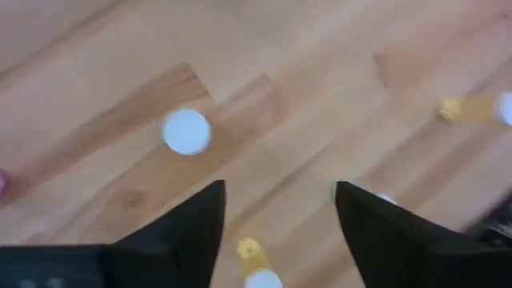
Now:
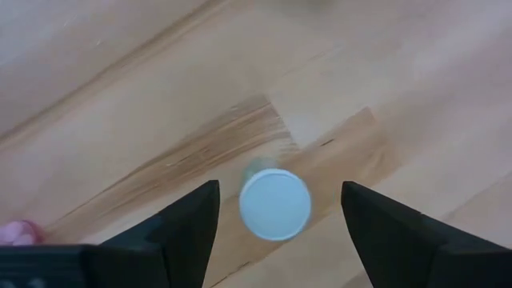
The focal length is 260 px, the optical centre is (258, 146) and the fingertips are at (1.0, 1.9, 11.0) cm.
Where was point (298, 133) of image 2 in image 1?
[214, 91]
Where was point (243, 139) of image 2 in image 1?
[172, 97]
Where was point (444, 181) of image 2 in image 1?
[323, 123]
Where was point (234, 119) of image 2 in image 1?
[163, 82]
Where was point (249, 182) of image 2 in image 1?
[168, 119]
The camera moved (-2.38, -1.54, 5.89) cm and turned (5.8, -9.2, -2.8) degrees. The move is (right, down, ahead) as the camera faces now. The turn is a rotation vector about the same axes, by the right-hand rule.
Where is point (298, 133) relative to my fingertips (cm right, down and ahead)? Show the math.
Same point in image 1: (214, 91)
Lens distortion: small
Corrected for the turn = (214, 91) rotated by (-5.8, 9.2, 2.8) degrees = (259, 118)
Shift in x = 259 − 298 = -39 px
Pixels from centre = 259 − 258 = 1 px
Depth = (focal length × move right − pixels from centre × move ahead) / shift = (260 × (-2.38) − 1 × 5.89) / (-39) = (-618.8 − 5.89) / (-39) = -624.69 / (-39) = 16.0 cm
Right of the camera = (x − centre x) × depth / focal length = (298 − 258) × 16.0 / 260 = 2.5 cm
Down from the camera = (y − centre y) × depth / focal length = (133 − 146) × 16.0 / 260 = -0.8 cm
From the fingertips = (right, down, depth) − fingertips = (2.5, -0.8, 16.0) − (1.0, 1.9, 11.0) = (1.5, -2.7, 5.0) cm
Between the fingers? no
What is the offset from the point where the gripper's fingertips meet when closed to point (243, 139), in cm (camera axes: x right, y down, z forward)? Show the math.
Same point in image 1: (172, 97)
Lens distortion: small
Corrected for the turn = (172, 97) rotated by (-5.8, 9.2, 2.8) degrees = (219, 122)
Shift in x = 219 − 243 = -24 px
Pixels from centre = 219 − 258 = -39 px
Depth = (focal length × move right − pixels from centre × move ahead) / shift = (260 × (-2.38) − (-39) × 5.89) / (-24) = (-618.8 − (-229.71)) / (-24) = -389.09 / (-24) = 16.2 cm
Right of the camera = (x − centre x) × depth / focal length = (243 − 258) × 16.2 / 260 = -0.9 cm
Down from the camera = (y − centre y) × depth / focal length = (139 − 146) × 16.2 / 260 = -0.4 cm
From the fingertips = (right, down, depth) − fingertips = (-0.9, -0.4, 16.2) − (1.0, 1.9, 11.0) = (-1.9, -2.3, 5.2) cm
Between the fingers? no
